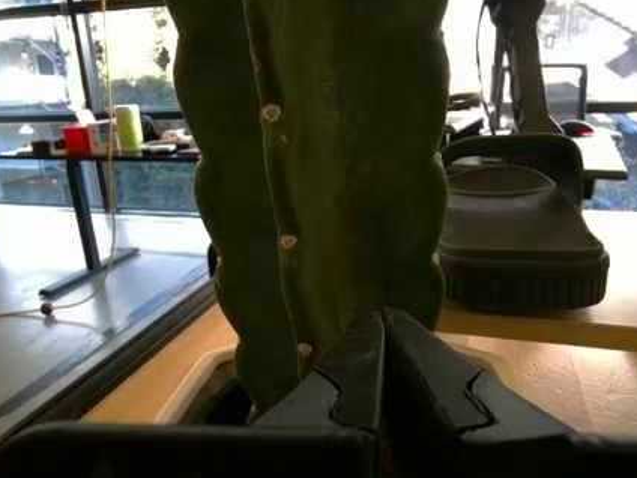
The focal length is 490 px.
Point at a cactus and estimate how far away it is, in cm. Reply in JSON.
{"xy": [319, 190], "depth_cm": 10.7}
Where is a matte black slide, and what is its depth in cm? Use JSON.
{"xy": [523, 257], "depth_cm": 21.2}
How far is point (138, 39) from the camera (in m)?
3.631
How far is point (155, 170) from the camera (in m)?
3.849
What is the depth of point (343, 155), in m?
0.111
